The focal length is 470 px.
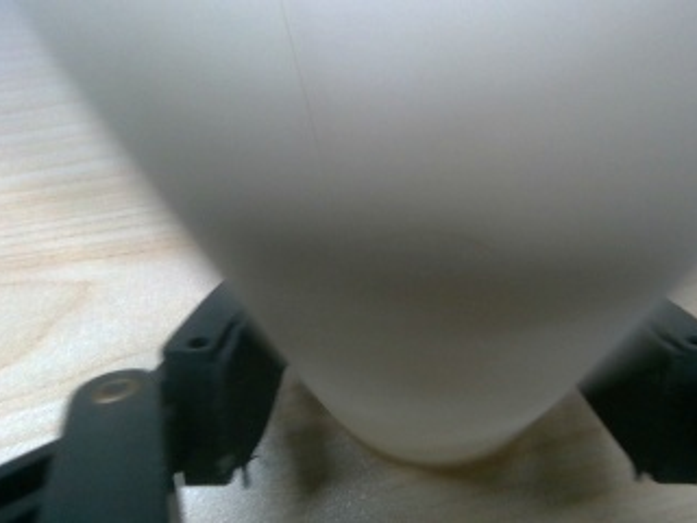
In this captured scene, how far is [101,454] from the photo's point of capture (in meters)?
0.055

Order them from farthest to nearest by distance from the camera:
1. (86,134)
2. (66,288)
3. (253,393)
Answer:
(86,134)
(66,288)
(253,393)

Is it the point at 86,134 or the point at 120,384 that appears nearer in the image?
the point at 120,384

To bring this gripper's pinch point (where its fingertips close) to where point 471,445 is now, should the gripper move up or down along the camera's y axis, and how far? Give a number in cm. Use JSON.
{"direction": "down", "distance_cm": 2.6}

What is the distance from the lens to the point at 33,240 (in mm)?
133

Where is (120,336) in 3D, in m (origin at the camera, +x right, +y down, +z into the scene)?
(-0.054, 0.018, 0.116)

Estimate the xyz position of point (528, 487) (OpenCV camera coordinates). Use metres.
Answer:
(0.036, 0.046, 0.093)

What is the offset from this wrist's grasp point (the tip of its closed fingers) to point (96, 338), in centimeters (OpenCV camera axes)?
(-7.8, 1.2, 0.5)

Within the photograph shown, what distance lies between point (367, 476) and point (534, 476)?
0.113 ft

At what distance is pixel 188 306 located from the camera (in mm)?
120

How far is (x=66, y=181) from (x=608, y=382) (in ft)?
0.495

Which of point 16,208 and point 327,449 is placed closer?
point 327,449

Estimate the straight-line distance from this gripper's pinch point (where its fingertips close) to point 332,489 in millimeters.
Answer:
48

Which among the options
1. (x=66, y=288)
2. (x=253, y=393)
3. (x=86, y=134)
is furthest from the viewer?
(x=86, y=134)

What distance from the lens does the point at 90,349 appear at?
11.5 cm

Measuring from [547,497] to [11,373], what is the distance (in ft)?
0.397

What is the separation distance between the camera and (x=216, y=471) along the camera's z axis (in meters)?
0.070

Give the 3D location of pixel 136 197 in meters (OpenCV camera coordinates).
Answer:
(-0.057, -0.017, 0.130)

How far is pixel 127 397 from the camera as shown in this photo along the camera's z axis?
0.064 meters

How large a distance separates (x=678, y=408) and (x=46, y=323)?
133 millimetres

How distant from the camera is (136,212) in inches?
5.22

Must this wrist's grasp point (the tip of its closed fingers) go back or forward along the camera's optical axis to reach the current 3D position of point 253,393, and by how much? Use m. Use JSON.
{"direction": "back", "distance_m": 0.035}

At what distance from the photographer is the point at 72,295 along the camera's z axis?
0.123m

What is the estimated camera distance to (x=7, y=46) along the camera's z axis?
18.3cm

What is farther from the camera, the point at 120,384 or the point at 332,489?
the point at 332,489

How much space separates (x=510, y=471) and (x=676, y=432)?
0.122ft
